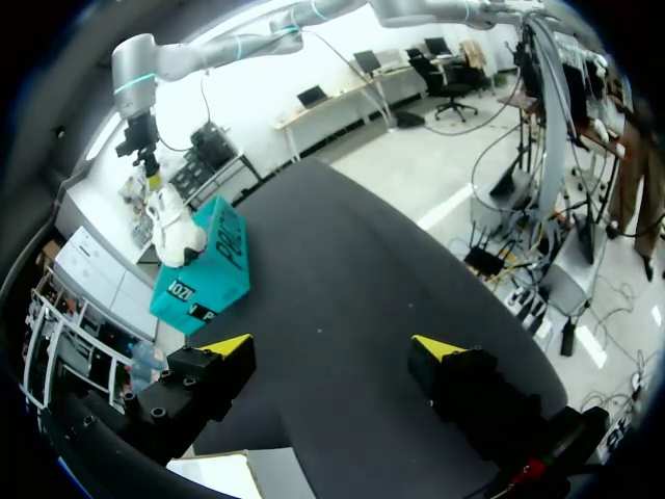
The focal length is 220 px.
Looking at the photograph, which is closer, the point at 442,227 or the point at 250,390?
the point at 250,390

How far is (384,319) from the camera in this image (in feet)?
1.094

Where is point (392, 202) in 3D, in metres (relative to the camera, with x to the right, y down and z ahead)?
(0.480, -0.430, 1.704)

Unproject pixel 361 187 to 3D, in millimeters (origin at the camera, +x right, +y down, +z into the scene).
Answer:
(79, -190, 596)

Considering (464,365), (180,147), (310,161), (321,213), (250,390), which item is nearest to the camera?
(464,365)

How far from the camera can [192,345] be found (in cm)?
50.1

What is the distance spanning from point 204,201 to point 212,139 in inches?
42.96

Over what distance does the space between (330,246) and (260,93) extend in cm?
297.9

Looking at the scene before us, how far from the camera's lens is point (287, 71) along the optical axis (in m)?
2.191

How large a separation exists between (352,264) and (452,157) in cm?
194.0

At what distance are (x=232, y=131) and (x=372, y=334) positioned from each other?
3151mm

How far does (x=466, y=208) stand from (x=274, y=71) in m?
2.904

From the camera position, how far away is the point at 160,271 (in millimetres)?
565

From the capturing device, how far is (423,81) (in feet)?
9.429

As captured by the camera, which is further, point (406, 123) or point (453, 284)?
point (406, 123)

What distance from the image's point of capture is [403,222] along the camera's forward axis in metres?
0.442

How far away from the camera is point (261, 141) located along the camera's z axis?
8.883ft

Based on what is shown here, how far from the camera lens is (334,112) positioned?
287.3cm

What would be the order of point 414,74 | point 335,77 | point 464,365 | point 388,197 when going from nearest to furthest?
point 464,365, point 388,197, point 335,77, point 414,74

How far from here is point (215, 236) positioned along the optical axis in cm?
51.0

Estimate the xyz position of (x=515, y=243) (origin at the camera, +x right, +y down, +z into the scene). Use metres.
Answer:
(0.941, -0.059, 0.840)

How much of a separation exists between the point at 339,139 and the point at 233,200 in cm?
190.0

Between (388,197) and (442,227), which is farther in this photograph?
(388,197)
